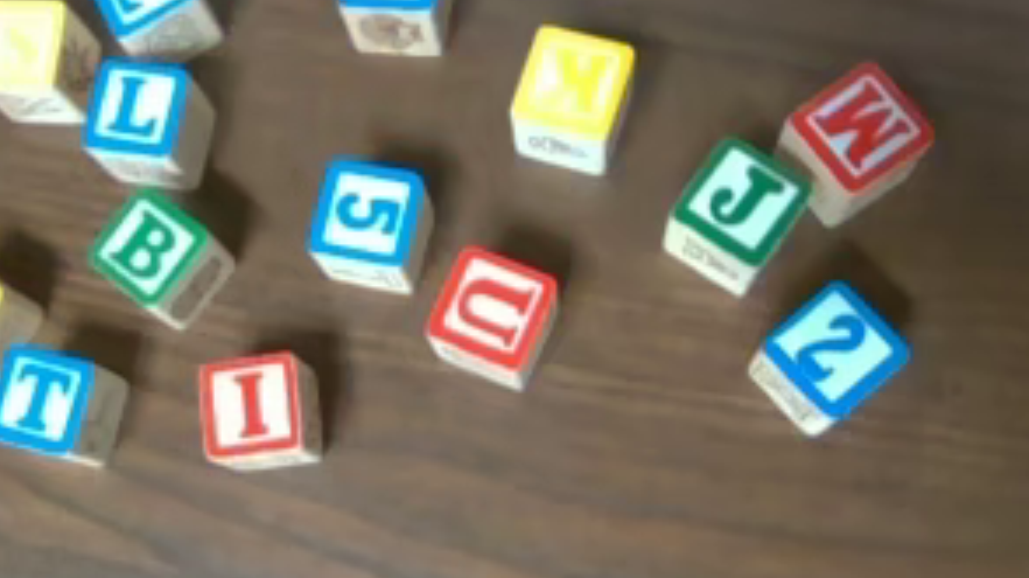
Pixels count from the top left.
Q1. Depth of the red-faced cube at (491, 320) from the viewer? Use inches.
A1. It's roughly 13.0 inches from the lens.

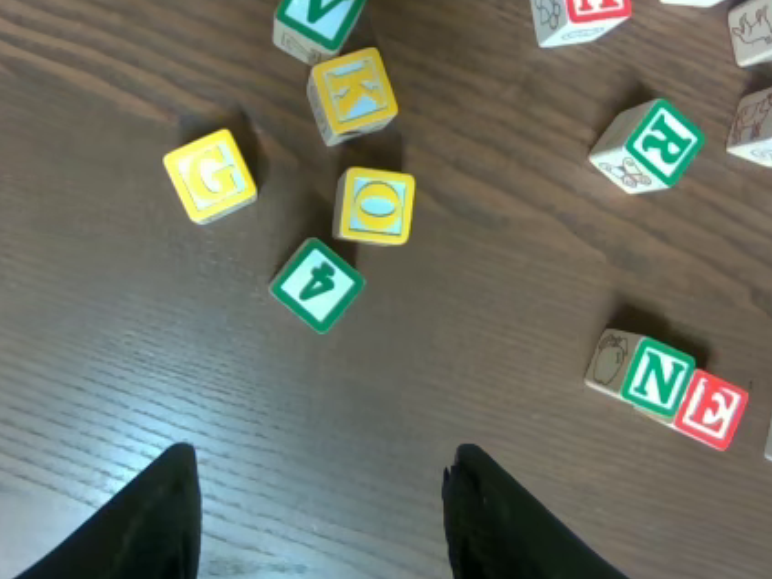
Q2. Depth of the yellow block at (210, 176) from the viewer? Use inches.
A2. It's roughly 9.6 inches from the lens.

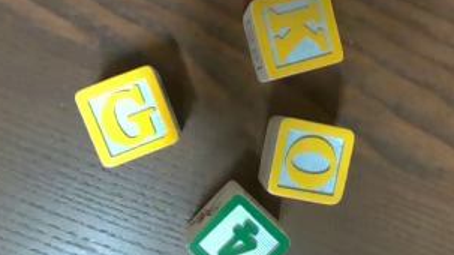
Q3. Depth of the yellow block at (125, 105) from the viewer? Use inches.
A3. It's roughly 7.0 inches from the lens.

